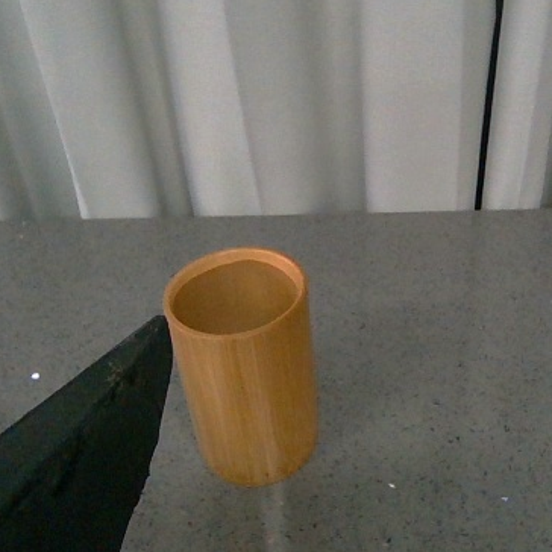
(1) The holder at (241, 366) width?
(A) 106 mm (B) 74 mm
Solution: B
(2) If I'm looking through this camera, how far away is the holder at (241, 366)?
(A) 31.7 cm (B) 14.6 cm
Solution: A
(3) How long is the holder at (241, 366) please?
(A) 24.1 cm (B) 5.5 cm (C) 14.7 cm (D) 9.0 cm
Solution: C
